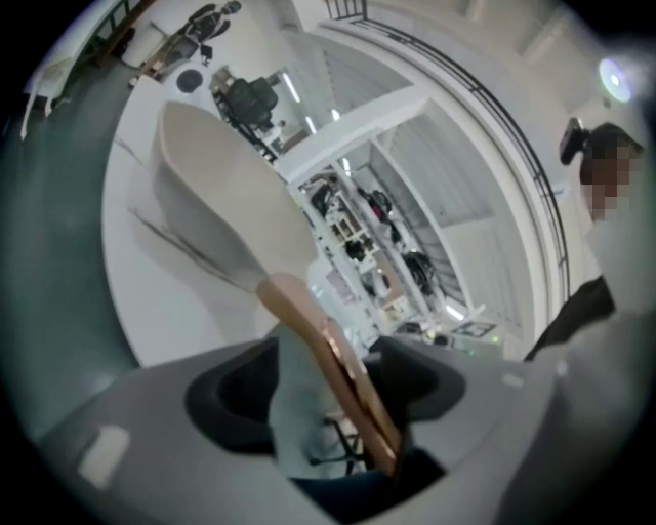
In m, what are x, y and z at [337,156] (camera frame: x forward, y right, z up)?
(1.184, 0.073, 0.930)

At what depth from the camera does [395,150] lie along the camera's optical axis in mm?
2392

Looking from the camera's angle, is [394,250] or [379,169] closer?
[394,250]

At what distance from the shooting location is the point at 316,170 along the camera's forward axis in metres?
1.221

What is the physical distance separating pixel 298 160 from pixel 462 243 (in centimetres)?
285.8

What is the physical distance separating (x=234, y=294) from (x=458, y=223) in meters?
2.982

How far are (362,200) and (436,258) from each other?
1026 millimetres

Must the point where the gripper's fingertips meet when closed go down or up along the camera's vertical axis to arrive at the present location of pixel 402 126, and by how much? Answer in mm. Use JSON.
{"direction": "up", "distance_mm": 2166}

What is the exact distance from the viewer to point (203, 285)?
0.509 ft

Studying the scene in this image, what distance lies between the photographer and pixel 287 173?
1.152m

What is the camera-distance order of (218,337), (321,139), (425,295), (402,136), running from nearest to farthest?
(218,337) → (321,139) → (425,295) → (402,136)

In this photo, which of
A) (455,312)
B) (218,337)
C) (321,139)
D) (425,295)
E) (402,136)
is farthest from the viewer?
(455,312)

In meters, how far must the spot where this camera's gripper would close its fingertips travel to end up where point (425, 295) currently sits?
1.453

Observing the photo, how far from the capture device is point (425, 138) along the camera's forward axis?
1589 millimetres

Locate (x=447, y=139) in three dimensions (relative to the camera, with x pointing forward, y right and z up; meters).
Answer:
(1.297, 1.435, 1.502)

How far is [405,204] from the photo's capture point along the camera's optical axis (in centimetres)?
141.2

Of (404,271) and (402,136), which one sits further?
(402,136)

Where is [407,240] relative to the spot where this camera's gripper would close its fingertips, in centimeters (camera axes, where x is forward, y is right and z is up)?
(111.8, 65.8, 24.8)

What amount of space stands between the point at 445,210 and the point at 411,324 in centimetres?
198.9

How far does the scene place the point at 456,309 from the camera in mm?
2960

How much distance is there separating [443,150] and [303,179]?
6.146 feet

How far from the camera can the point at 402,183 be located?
1.163 metres

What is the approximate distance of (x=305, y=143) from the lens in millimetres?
1098

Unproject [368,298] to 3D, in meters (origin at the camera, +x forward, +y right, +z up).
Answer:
(1.277, 0.334, -0.306)

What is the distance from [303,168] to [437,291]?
63.14 inches

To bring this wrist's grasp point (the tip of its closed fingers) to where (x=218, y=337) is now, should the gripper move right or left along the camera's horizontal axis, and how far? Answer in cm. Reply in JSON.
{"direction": "left", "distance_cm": 13.1}

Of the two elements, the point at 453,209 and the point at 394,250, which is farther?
the point at 453,209
